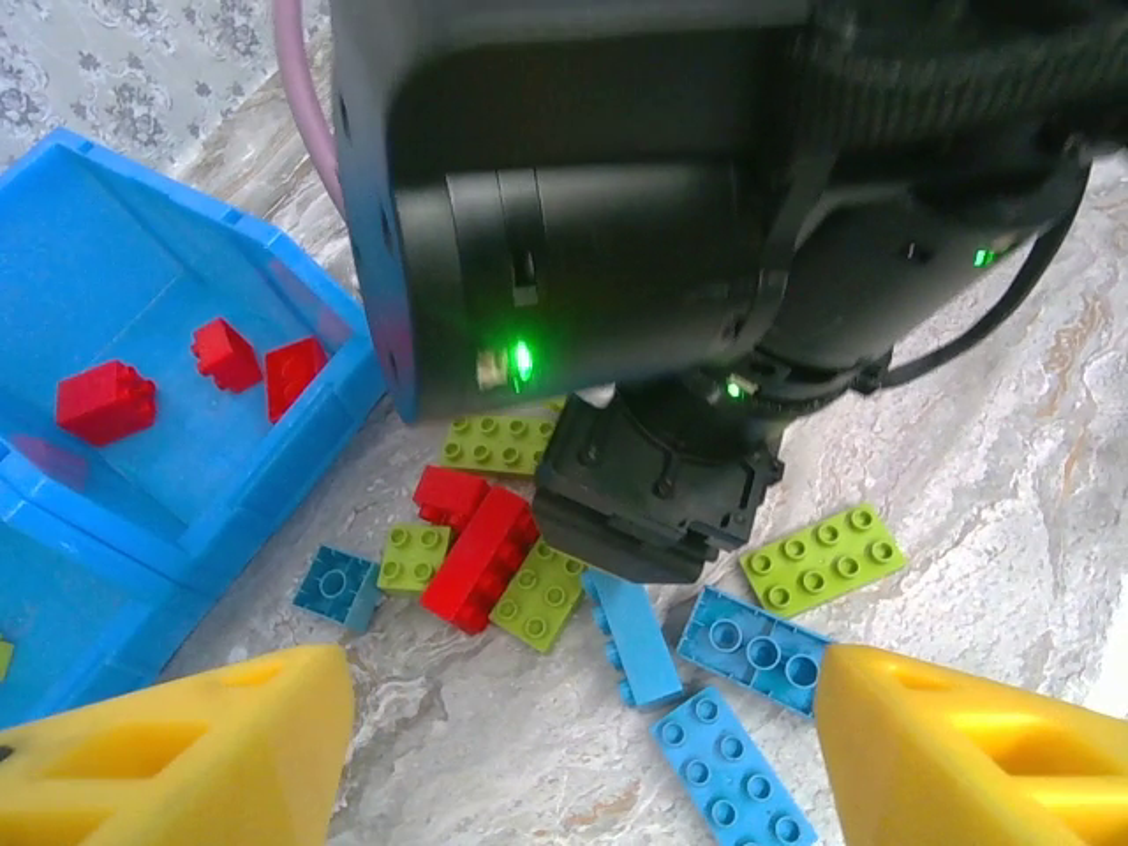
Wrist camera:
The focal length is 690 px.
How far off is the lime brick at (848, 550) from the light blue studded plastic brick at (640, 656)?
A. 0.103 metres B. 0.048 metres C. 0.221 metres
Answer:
A
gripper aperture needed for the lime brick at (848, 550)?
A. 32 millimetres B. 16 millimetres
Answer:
A
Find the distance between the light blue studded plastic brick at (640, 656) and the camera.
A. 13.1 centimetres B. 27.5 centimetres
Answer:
B
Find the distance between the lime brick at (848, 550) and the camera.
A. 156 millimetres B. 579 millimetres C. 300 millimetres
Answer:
C
